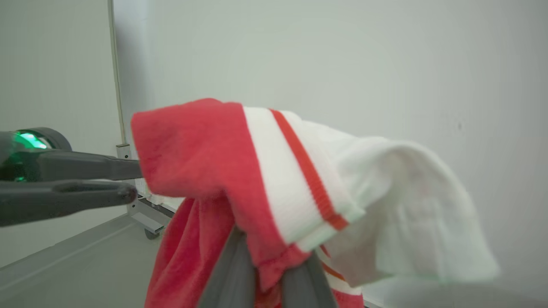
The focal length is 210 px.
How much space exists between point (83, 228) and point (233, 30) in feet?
2.90

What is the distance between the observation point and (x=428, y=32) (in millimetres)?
391

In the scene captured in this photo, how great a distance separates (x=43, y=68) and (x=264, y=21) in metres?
0.67

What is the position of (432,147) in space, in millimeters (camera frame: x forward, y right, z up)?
(442, 349, 53)

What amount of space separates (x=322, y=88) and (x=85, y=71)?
0.78 meters

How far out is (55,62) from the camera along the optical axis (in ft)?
1.98

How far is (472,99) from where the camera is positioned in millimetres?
387

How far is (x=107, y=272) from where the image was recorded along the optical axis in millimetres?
707

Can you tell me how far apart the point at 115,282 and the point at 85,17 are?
889 mm

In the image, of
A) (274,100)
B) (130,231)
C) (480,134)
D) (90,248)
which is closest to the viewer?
(480,134)

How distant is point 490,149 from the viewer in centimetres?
39.2

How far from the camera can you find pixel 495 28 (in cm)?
33.9

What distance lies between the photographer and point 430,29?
0.39 meters

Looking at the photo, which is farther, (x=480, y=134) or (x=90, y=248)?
(x=90, y=248)

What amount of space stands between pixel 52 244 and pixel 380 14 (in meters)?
1.19

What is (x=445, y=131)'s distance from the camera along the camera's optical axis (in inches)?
16.68

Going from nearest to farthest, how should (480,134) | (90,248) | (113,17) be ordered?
(480,134) → (113,17) → (90,248)

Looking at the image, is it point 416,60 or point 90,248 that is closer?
point 416,60

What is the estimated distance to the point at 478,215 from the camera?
429 millimetres

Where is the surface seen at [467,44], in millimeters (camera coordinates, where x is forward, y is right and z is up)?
(367, 370, 241)

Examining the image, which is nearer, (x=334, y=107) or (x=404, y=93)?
(x=404, y=93)

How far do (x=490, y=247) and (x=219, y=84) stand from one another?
0.84 metres

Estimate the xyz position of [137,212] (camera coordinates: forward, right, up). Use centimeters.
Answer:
(91.1, -59.5, -18.3)
